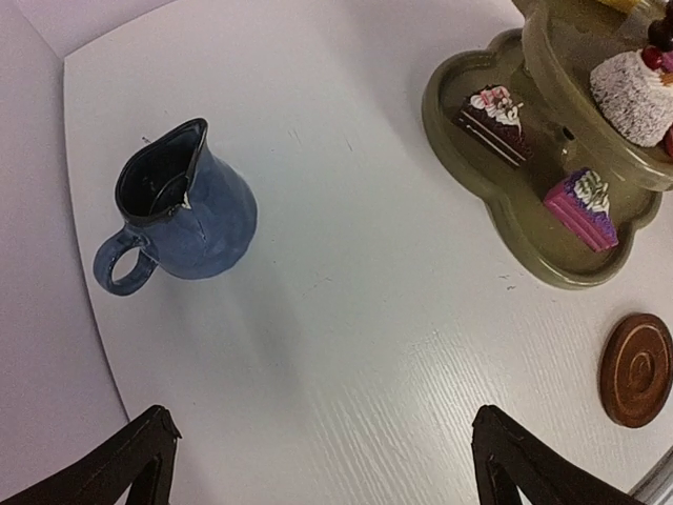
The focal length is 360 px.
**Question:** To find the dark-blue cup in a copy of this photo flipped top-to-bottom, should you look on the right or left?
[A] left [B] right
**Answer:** [A]

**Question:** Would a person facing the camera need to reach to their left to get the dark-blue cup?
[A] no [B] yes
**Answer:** [A]

